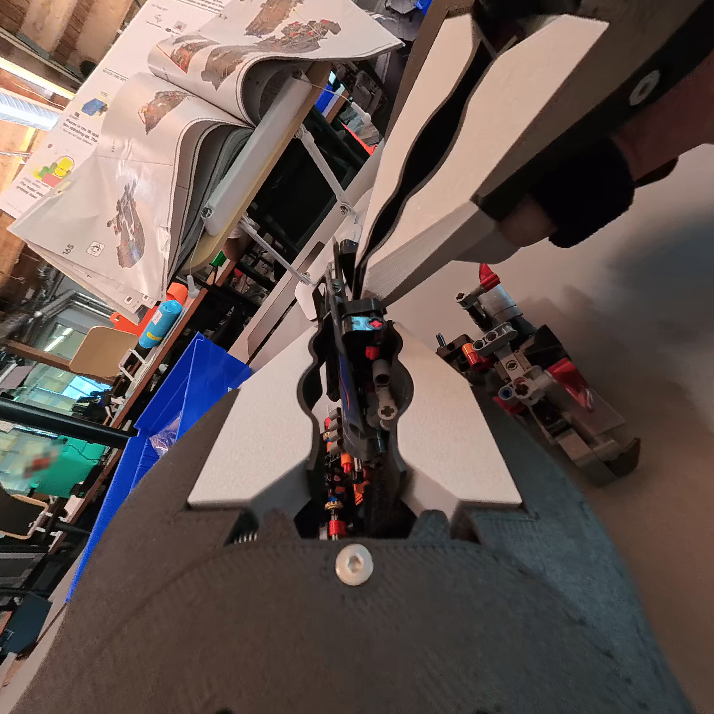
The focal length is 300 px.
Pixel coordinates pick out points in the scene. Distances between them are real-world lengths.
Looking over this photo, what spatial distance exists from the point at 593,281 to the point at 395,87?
1.685 feet

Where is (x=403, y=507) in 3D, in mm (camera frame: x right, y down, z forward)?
(20, 63, 126)

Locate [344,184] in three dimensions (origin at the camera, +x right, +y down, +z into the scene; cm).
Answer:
(-5.0, -71.5, 124.2)

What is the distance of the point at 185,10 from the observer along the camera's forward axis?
0.404 meters

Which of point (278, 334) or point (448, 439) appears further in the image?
point (278, 334)

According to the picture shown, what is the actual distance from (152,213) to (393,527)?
36.4cm

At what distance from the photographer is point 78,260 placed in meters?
0.340

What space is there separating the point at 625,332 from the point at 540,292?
0.056 metres

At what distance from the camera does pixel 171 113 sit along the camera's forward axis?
29.8 centimetres

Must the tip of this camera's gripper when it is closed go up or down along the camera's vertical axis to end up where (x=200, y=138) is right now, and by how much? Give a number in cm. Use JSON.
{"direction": "up", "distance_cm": 19.6}

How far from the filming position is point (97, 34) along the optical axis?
4295mm

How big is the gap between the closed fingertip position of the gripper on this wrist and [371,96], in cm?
55.9

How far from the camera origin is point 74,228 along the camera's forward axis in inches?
13.60

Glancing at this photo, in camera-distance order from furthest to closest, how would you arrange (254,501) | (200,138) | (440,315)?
(200,138)
(440,315)
(254,501)

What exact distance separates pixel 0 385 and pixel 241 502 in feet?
8.116

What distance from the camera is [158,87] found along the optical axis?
0.339m

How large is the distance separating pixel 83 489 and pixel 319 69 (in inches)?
111.33

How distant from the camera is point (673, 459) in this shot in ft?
0.390

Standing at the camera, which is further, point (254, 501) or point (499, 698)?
point (254, 501)

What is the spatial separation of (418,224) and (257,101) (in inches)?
13.48

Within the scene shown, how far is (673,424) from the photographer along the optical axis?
12.3 cm

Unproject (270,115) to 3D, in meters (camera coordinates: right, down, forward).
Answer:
(-0.095, -0.266, 0.331)

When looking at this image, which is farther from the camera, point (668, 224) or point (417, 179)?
point (668, 224)

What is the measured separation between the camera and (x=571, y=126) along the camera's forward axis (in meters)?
0.068

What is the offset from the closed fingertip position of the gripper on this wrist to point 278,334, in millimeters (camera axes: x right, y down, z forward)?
(-135, -23, 366)

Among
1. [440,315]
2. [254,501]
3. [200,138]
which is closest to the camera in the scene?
[254,501]

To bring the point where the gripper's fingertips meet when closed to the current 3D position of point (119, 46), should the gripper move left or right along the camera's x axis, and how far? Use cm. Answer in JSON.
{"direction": "left", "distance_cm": 32.4}
